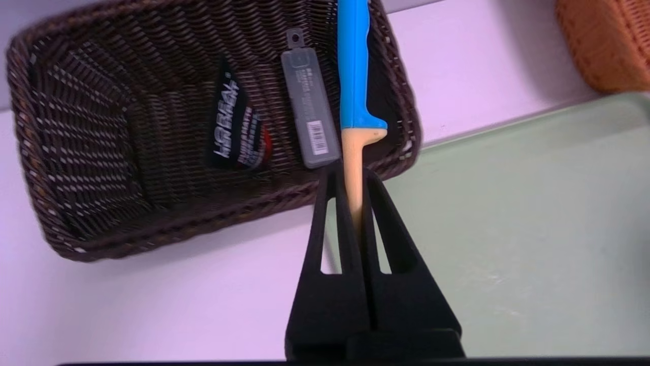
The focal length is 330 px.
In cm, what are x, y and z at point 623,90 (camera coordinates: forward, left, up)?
(33.5, -30.9, 9.8)

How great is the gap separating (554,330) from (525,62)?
29.0cm

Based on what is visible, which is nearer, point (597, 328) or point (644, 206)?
point (597, 328)

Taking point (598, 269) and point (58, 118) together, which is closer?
point (58, 118)

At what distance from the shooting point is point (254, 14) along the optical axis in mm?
298

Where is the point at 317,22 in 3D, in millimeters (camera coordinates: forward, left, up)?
(325, 7, 162)

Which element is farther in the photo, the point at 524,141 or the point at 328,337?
the point at 524,141

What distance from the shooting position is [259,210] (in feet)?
0.81

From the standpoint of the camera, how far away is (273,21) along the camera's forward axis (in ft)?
1.03

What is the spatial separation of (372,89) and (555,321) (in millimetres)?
289

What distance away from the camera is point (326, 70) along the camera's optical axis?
13.94 inches

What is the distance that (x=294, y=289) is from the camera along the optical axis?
1.089 feet

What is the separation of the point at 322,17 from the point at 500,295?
1.073 ft

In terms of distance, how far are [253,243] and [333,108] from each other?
6.46 inches

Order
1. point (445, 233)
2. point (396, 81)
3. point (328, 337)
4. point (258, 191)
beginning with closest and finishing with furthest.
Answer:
point (328, 337)
point (396, 81)
point (258, 191)
point (445, 233)

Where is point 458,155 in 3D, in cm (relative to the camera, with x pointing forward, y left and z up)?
(35.2, -14.5, 3.2)

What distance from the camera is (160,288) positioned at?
1.090 feet

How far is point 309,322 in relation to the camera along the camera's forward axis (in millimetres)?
54

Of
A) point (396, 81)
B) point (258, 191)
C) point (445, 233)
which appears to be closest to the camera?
point (396, 81)

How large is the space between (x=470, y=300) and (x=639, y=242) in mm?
186

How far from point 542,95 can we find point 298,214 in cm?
30.5

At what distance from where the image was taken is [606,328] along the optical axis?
0.32 m

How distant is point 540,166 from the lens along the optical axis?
0.35 metres
